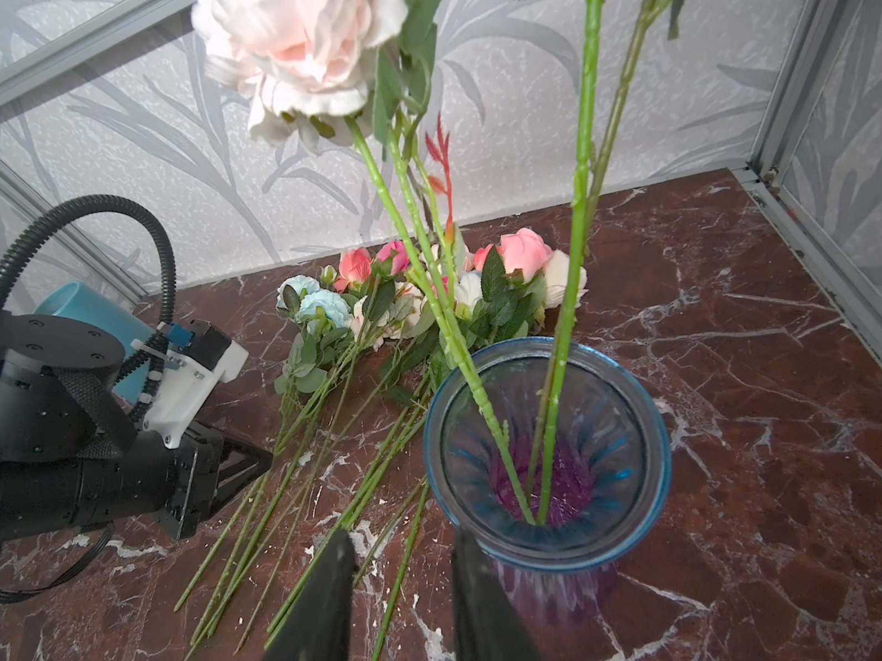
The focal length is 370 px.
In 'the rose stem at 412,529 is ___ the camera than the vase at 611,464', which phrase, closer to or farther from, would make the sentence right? Farther from
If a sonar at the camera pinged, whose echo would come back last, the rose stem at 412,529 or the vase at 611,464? The rose stem
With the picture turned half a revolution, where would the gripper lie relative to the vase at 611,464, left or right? Right
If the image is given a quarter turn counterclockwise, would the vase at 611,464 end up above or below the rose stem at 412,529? Above
